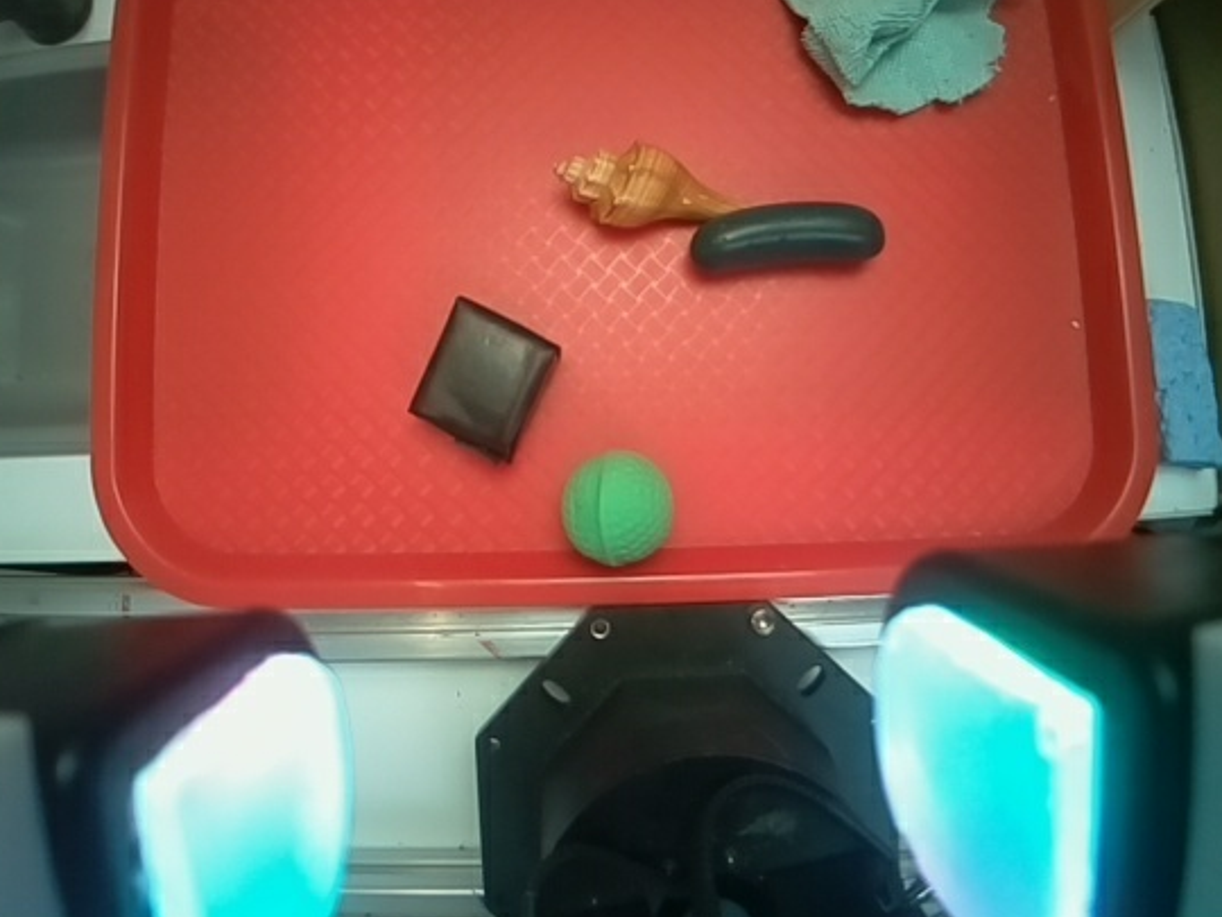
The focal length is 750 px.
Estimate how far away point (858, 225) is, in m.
0.28
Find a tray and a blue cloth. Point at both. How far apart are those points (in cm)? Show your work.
Tray: pixel (340, 116), depth ≈ 30.3 cm
Blue cloth: pixel (904, 28), depth ≈ 28.6 cm
Difference across the image ≈ 22.9 cm
Depth difference = 30.3 − 28.6 = 1.7 cm
Straight-line distance = √(difference across the image² + depth difference²) = √(22.9² + 1.7²) = 23.0 cm
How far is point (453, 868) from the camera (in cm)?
28.2
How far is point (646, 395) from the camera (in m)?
0.30
